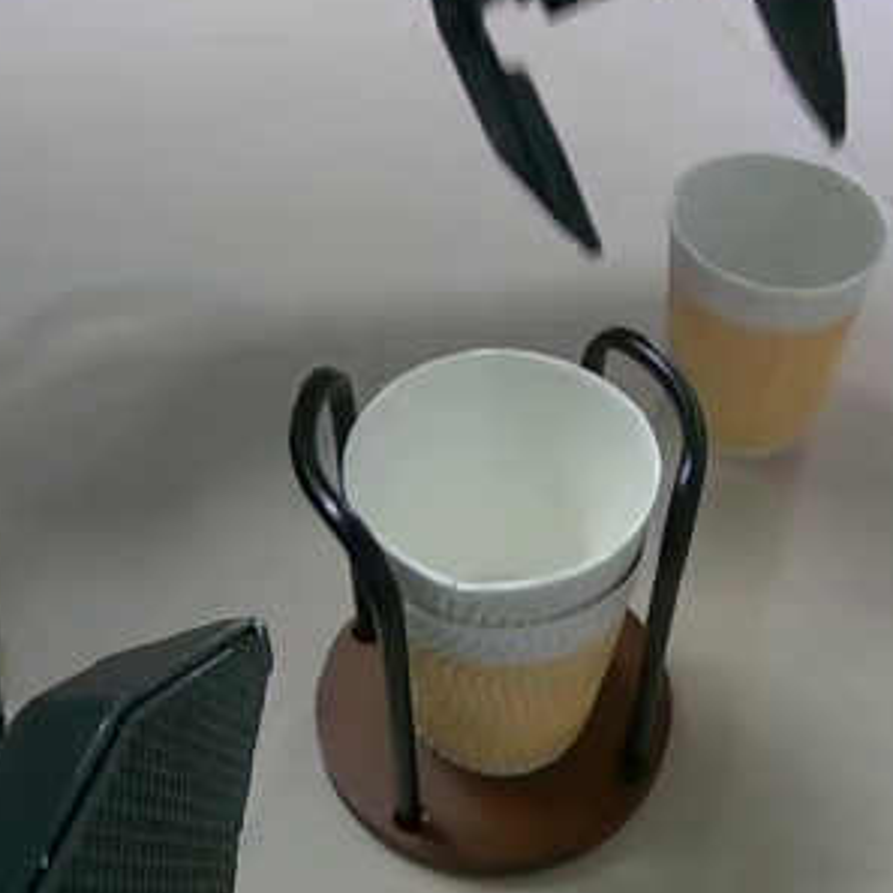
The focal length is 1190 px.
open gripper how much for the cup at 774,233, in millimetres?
58 mm
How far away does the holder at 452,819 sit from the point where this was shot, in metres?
0.323 m
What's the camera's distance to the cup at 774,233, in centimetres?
40.3 cm
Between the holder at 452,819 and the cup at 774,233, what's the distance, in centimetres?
22.2 cm
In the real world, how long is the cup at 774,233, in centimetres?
9.9 cm
